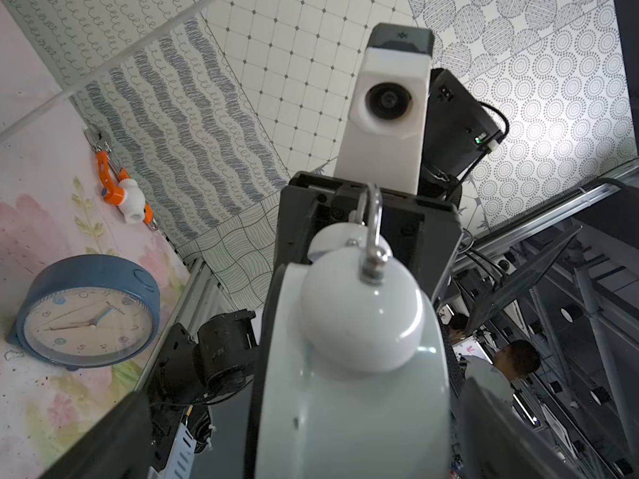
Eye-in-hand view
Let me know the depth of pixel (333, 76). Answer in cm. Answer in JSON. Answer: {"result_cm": 65.8}
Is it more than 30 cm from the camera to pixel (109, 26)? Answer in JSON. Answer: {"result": true}
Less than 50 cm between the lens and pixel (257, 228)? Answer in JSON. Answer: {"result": false}
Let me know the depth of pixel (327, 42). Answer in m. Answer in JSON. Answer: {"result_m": 0.634}
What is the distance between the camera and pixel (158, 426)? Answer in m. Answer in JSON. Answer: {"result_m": 0.451}
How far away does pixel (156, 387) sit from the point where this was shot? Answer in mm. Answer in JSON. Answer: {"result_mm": 480}
